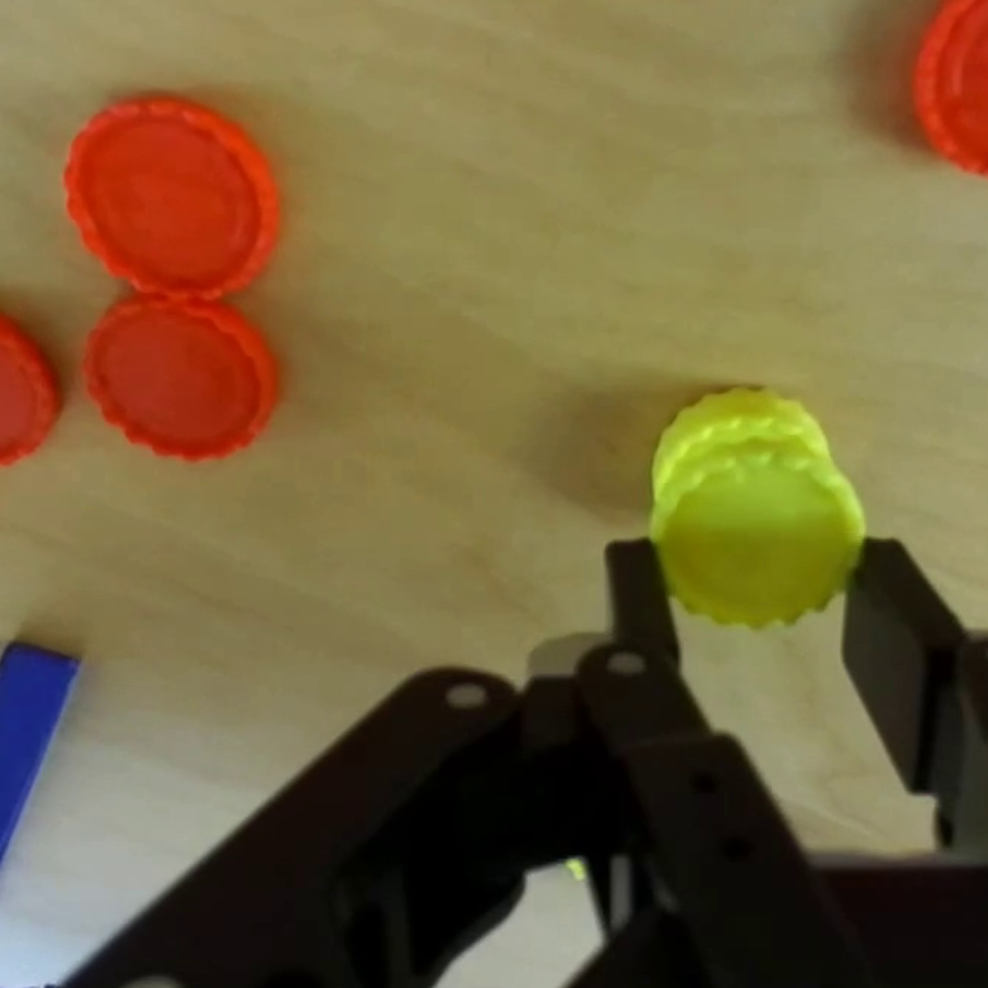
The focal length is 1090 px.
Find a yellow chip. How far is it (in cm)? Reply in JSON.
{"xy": [760, 552], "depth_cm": 15.9}
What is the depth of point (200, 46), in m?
0.16
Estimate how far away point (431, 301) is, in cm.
18.6
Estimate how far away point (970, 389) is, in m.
0.20
